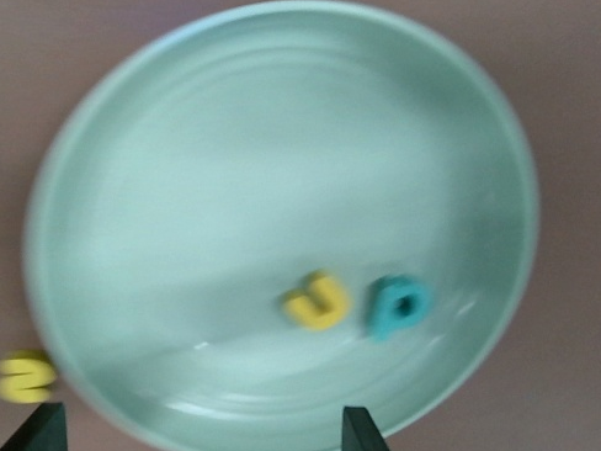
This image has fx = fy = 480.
relative position of the pale green plate located at (278,142) wrt fingertips in gripper coords
[centimeters] -> 2.7 cm right; 9.6 cm up; 3.6 cm forward
